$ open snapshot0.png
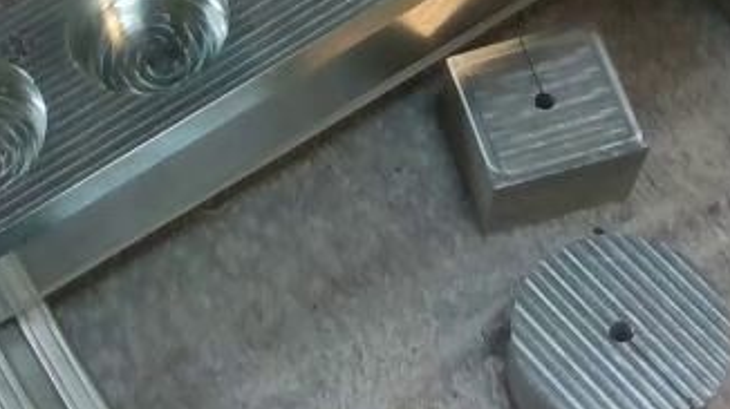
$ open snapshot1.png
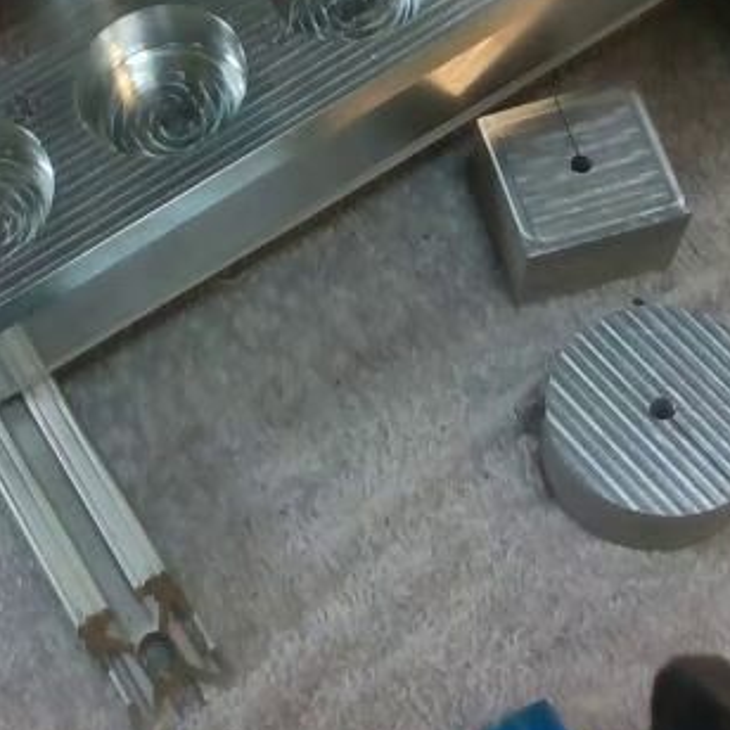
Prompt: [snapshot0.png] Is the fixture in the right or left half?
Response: left

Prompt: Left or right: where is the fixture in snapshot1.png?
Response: left

